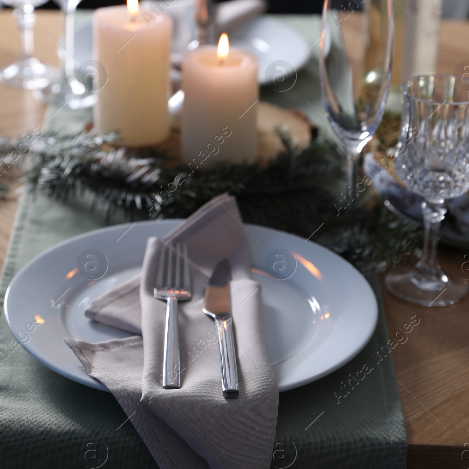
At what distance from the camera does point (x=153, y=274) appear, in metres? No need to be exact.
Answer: roughly 0.90m
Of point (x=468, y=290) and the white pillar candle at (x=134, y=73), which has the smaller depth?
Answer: point (x=468, y=290)
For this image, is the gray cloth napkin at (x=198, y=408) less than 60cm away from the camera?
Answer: no
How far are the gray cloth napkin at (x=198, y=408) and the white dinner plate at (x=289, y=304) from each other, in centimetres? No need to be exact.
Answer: roughly 14cm
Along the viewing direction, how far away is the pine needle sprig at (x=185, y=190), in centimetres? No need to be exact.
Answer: roughly 101cm
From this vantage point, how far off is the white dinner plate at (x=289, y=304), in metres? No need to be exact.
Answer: roughly 0.90m
